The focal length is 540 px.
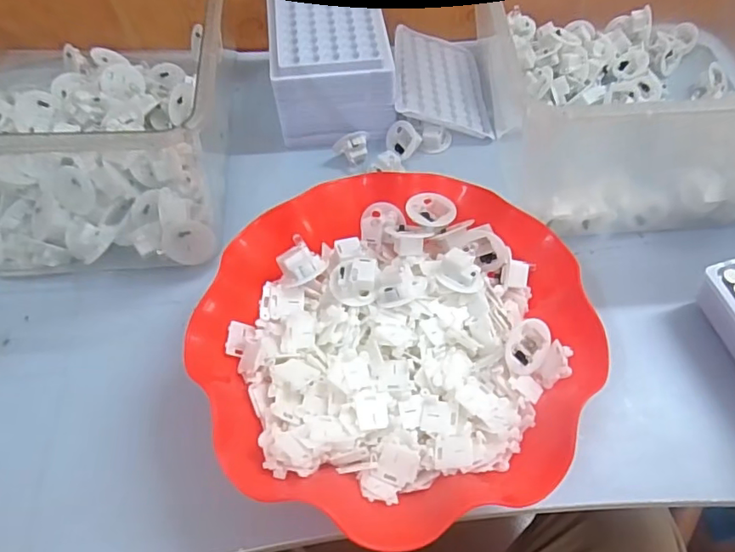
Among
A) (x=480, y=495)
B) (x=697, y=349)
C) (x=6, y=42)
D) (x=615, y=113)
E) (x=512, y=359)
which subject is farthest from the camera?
(x=6, y=42)

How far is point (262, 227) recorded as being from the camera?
0.357m

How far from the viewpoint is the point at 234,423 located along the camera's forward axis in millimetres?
279

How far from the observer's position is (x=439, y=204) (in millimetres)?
365

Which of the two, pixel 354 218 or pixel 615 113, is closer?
pixel 354 218

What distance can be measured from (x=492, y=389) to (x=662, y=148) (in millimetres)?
271

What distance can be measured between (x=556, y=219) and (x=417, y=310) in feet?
0.481

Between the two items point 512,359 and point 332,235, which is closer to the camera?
point 512,359

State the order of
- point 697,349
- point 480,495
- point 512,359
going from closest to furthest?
point 480,495
point 512,359
point 697,349

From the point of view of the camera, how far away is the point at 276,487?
272mm

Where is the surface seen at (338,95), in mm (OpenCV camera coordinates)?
(-21, -146, 450)

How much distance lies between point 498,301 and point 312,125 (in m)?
0.234

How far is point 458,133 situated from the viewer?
487 mm

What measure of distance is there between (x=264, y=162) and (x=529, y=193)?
0.228 meters

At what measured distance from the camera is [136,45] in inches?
22.44

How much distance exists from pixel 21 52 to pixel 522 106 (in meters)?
0.462

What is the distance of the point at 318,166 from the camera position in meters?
0.483

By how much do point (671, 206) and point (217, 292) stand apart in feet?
1.084

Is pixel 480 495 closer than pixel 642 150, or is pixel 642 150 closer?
pixel 480 495

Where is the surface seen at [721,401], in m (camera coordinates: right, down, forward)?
(0.234, 0.083, 0.332)

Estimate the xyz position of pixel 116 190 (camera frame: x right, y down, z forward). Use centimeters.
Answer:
(-16.8, -5.8, 39.5)

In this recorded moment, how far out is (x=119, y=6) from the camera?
21.51 inches

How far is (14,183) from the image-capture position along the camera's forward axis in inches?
16.47
